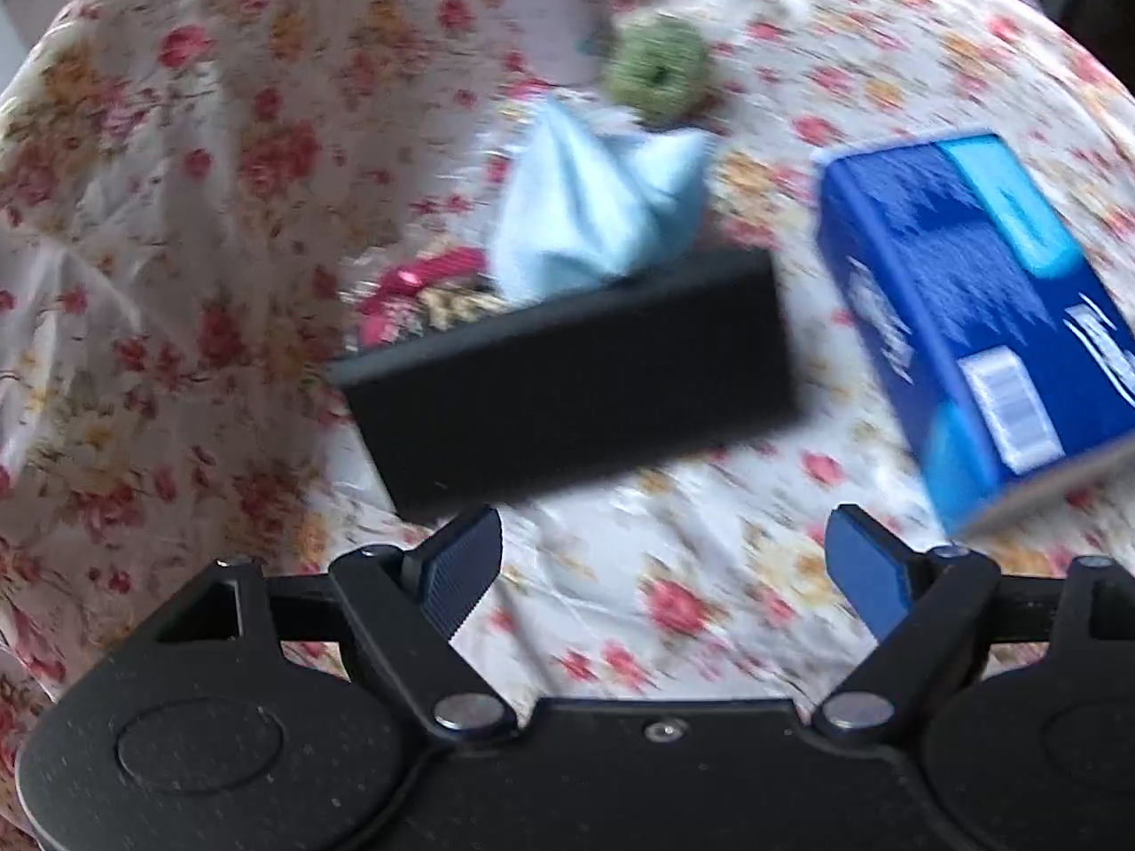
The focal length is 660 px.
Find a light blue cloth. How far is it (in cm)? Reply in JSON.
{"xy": [598, 210], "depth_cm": 23.4}
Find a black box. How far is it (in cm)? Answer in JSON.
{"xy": [572, 378], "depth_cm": 23.6}
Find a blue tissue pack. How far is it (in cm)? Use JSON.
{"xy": [989, 316], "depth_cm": 22.0}
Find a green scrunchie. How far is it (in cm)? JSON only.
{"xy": [661, 68], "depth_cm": 33.5}
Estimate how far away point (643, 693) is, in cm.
21.9
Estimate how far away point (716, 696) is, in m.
0.22
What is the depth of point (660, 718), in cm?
6.1
